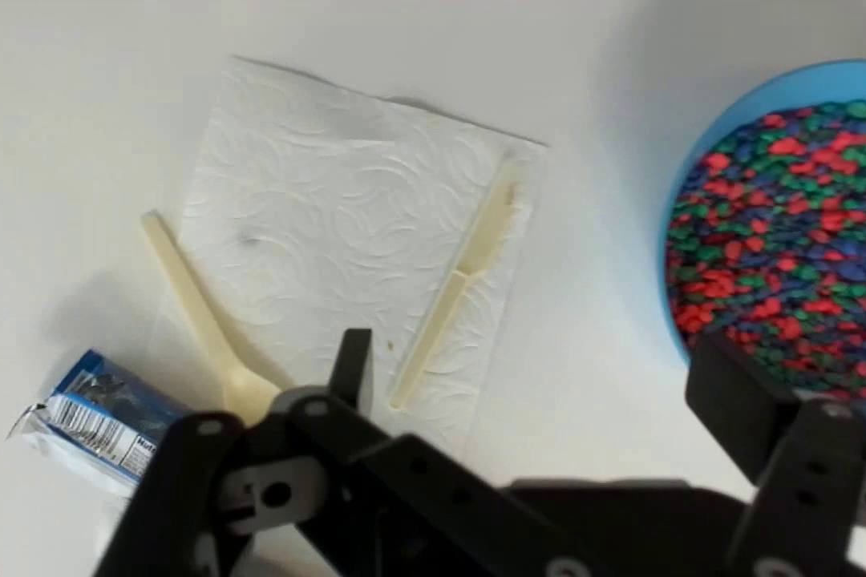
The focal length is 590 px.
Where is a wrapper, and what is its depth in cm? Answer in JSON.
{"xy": [113, 421], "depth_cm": 30.0}
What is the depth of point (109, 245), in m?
0.32
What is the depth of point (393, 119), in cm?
31.6
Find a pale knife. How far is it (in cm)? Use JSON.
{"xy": [454, 284], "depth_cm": 32.1}
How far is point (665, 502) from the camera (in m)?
0.09
